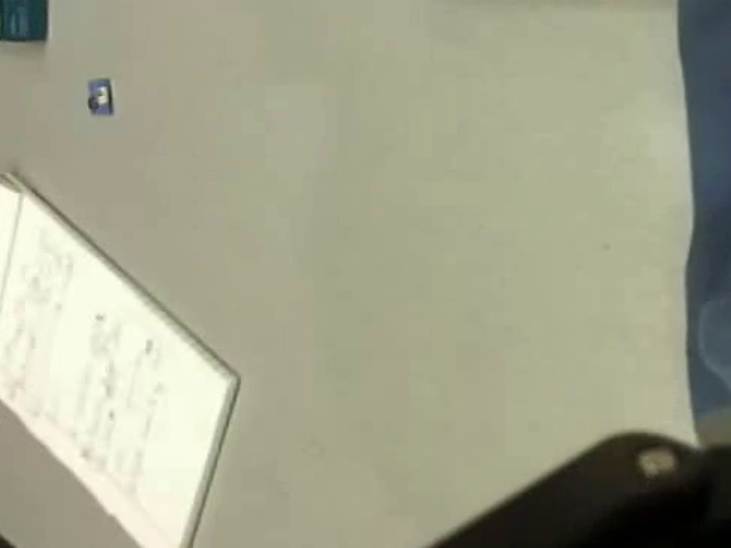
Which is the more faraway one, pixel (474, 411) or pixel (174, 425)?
It's pixel (174, 425).

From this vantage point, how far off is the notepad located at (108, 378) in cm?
It's roughly 64.3 cm from the lens.

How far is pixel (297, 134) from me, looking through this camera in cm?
50.9 cm, roughly.

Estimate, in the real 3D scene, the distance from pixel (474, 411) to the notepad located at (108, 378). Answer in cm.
roughly 25.5 cm

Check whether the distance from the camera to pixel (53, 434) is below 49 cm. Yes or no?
No

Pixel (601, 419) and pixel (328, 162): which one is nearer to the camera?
It looks like pixel (601, 419) is nearer.

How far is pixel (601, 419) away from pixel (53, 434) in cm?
Somewhere around 38.5 cm.

